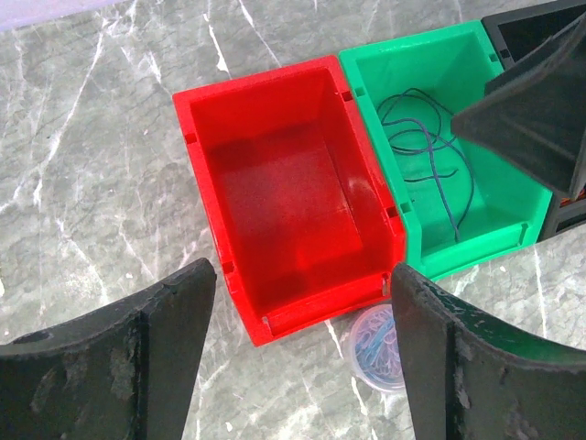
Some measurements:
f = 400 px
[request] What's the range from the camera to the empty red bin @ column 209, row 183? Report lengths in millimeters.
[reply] The depth is 259 mm.
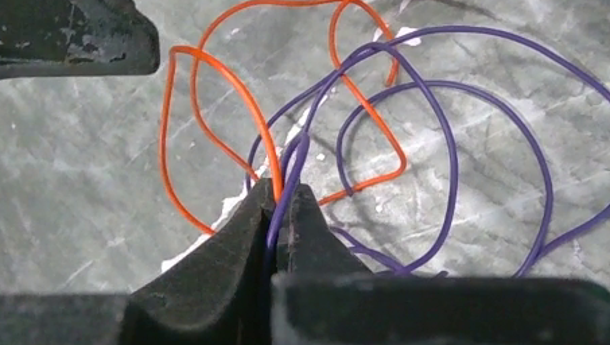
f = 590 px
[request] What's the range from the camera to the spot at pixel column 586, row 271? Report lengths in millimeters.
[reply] The depth is 175 mm.
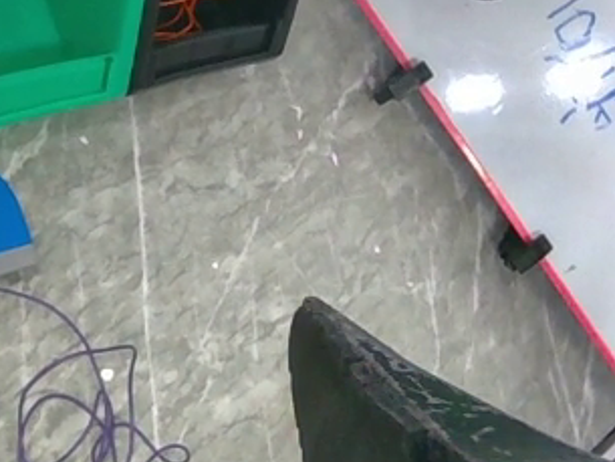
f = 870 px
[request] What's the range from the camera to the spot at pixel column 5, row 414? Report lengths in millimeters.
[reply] The depth is 418 mm.
